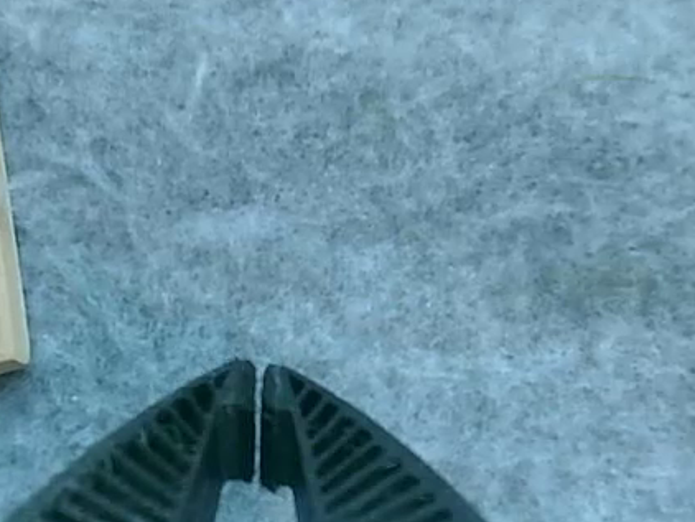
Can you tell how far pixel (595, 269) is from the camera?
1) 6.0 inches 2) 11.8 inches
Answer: 1
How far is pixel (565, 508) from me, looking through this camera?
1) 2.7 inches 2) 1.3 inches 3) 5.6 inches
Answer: 3
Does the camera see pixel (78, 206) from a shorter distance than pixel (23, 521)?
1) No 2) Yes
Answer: 1
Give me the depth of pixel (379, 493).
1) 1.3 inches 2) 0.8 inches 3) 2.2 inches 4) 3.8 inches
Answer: 4
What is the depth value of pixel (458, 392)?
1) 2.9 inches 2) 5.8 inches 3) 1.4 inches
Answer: 2
